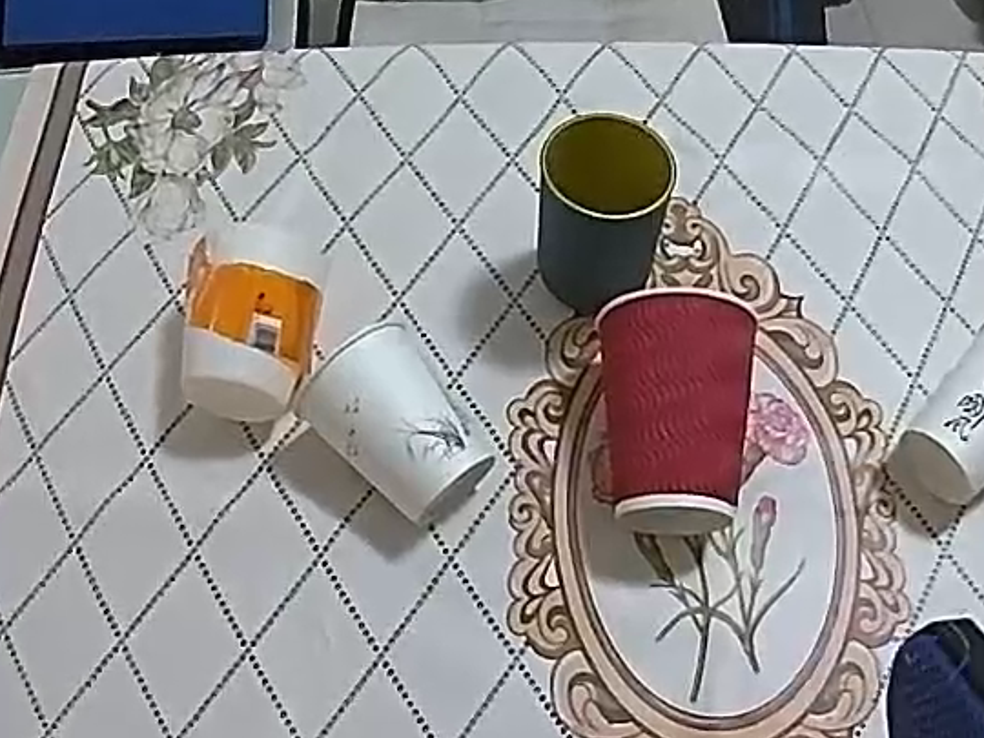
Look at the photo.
1. In terms of the image's left and right, which way does the dark cup at (604,168) go to reach the white paper cup at (372,398)? Format: JSON
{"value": "left"}
2. Suppose the fingers open to 3cm. Is the dark cup at (604,168) narrow enough to slip between them? Format: JSON
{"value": false}
3. Express, in the camera's frame, the shift needed to bring the orange-and-white cup at (250,283) to the location of the white paper cup at (372,398): left/right, up/down, forward/back. Give it in centimetres. Positive means right and up and forward. Format: JSON
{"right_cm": 6.8, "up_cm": -5.9, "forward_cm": -3.0}
4. To be placed on the red cup at (675,348), does the dark cup at (604,168) have to go down or up in the frame? Format: JSON
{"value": "down"}
5. Is the red cup at (675,348) too wide to fit in the gripper, which opens to 5cm? Format: JSON
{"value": true}
